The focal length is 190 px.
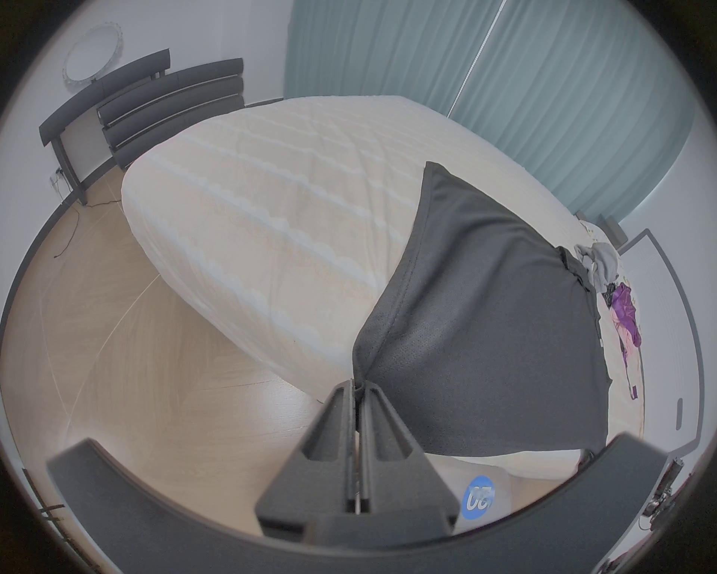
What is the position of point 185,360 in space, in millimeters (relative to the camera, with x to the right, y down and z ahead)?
(-503, 216, 431)

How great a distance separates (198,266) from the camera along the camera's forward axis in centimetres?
16.7

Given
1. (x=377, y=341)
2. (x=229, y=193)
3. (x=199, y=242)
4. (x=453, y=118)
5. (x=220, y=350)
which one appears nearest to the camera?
(x=377, y=341)

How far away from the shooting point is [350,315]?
0.167m

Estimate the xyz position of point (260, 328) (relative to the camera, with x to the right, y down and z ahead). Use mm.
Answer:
(-90, 38, 168)

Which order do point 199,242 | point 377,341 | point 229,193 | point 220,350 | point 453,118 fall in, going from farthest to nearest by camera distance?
point 453,118 > point 220,350 > point 229,193 > point 199,242 > point 377,341

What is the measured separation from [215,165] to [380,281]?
28.4 cm

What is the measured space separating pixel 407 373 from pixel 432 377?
0.075 ft

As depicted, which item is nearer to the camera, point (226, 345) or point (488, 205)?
point (488, 205)

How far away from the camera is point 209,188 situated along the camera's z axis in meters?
0.191

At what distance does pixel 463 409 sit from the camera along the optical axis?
0.139 meters

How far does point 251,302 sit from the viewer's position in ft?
0.528

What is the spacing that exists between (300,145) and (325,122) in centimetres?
16.0

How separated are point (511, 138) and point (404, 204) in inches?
61.34

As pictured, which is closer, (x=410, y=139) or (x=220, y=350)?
(x=410, y=139)

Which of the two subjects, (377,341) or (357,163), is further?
(357,163)

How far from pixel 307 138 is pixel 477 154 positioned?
626mm

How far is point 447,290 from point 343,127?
16.34 inches

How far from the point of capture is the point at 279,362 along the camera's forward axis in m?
0.214

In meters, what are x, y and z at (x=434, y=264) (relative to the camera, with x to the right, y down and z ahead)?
(0.086, -0.025, 0.207)

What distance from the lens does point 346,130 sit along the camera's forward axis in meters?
0.352

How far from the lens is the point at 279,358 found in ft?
0.646

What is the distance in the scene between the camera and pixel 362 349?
142 mm
